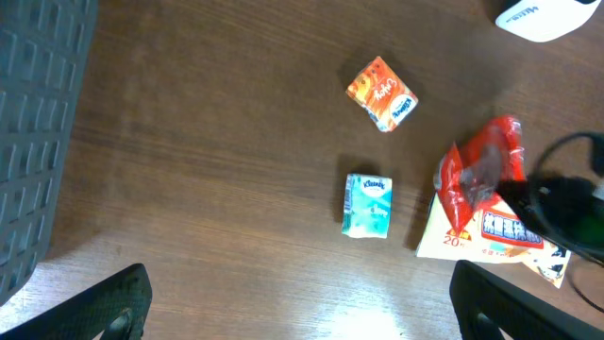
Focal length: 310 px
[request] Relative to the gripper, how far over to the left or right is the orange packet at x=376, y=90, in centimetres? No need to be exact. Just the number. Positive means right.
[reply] +9
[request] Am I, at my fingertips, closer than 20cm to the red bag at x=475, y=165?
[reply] no
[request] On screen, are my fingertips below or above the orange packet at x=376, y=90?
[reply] below
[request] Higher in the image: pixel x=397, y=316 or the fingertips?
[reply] the fingertips
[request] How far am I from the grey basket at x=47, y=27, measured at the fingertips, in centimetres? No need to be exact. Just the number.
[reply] 28
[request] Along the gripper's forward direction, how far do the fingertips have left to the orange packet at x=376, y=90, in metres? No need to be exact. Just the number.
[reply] 0.29
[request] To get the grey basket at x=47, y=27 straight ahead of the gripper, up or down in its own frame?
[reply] up
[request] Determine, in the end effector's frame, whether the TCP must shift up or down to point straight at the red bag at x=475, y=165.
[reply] down
